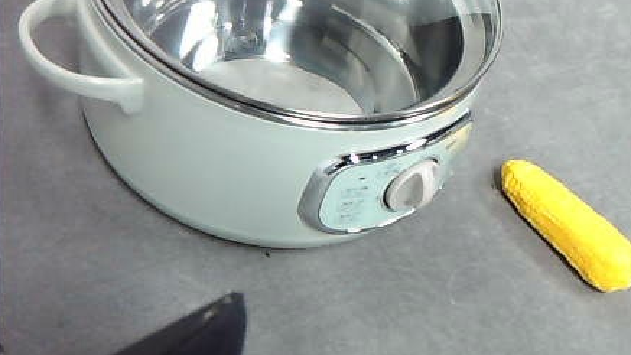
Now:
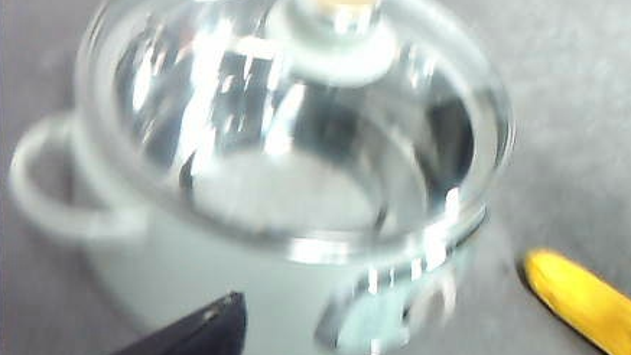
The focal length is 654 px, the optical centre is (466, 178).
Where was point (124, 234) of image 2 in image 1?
[124, 93]
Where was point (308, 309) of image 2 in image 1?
[294, 179]
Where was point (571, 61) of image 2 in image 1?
[575, 1]
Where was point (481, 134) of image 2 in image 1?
[470, 42]
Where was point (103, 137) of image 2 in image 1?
[107, 4]
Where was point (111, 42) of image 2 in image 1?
out of view
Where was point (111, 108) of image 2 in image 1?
out of view
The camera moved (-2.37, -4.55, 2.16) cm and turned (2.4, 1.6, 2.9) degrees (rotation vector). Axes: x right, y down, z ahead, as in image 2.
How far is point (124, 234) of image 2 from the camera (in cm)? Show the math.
Same point in image 1: (124, 93)
Lens distortion: small
With the camera's turn undone = (124, 93) rotated by (-2.4, -1.6, -2.9) degrees = (99, 138)
Shift in y = 138 − 234 = -96 px
Pixels from centre = 138 − 178 = -40 px
Depth = (focal length × move down − pixels from centre × move ahead) ÷ shift = (654 × (-4.55) − (-40) × 2.16) ÷ (-96) = (-2975.7 − (-86.4)) ÷ (-96) = -2889.3 ÷ (-96) = 30.1 cm
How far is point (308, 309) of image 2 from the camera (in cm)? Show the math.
Same point in image 1: (294, 179)
Lens distortion: small
With the camera's turn undone = (294, 179) rotated by (-2.4, -1.6, -2.9) degrees = (275, 216)
Shift in y = 216 − 309 = -93 px
Pixels from centre = 216 − 178 = 38 px
Depth = (focal length × move down − pixels from centre × move ahead) ÷ shift = (654 × (-4.55) − 38 × 2.16) ÷ (-93) = (-2975.7 − 82.08) ÷ (-93) = -3057.78 ÷ (-93) = 32.9 cm
